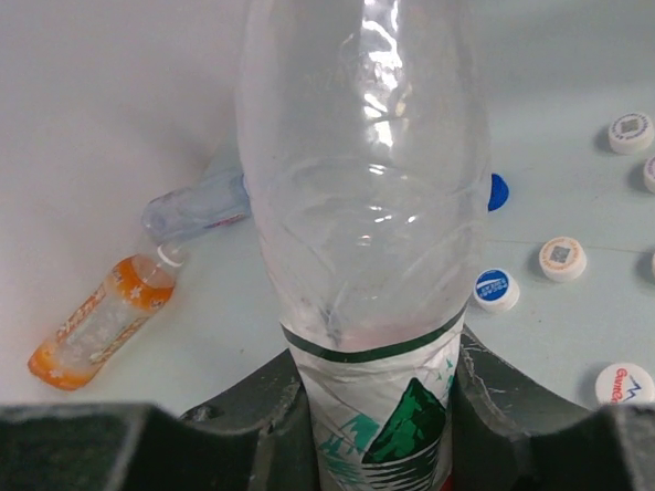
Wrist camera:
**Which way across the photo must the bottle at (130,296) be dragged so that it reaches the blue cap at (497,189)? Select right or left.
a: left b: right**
b

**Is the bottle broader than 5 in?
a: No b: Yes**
a

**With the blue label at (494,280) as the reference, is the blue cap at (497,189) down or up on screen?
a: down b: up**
b

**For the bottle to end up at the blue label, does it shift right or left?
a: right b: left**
a

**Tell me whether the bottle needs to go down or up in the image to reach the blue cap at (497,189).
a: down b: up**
b

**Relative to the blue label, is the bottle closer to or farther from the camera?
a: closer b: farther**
b

